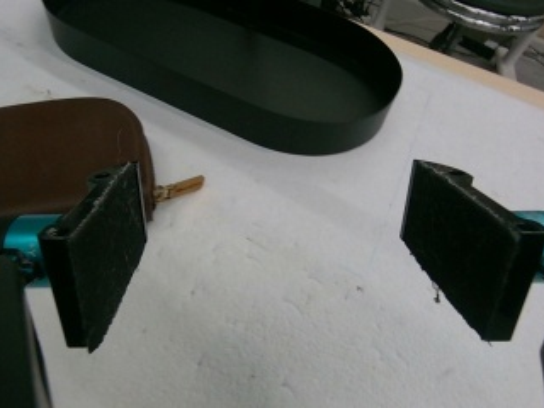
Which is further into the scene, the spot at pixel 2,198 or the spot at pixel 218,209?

The spot at pixel 218,209.

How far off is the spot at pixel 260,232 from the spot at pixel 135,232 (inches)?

4.4 inches.

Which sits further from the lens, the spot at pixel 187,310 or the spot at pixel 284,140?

The spot at pixel 284,140.

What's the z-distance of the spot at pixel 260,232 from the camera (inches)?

8.1 inches.

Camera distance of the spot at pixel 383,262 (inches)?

8.2 inches.

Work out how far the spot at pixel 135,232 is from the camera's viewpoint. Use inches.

3.9 inches.

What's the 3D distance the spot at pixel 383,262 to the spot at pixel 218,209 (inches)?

3.8 inches.

